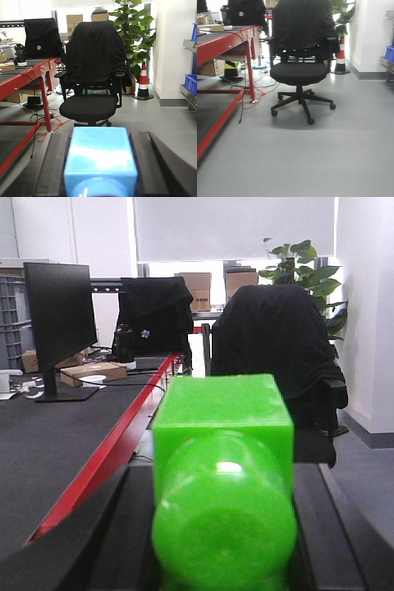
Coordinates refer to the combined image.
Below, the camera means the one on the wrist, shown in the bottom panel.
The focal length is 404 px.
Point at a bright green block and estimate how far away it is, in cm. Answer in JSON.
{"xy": [224, 459], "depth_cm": 7.8}
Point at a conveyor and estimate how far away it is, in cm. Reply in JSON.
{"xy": [20, 452], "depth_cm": 96.8}
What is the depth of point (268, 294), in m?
2.027
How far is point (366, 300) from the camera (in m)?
2.745
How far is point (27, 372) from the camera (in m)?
1.876
